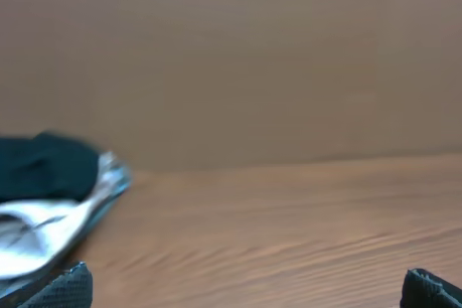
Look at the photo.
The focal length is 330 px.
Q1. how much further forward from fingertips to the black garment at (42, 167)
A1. approx. 10.5 in

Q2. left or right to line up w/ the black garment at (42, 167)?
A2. left

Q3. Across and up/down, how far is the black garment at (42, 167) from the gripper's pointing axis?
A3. left by 9.4 in, then down by 3.8 in

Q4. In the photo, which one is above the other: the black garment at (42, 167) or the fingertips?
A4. the black garment at (42, 167)

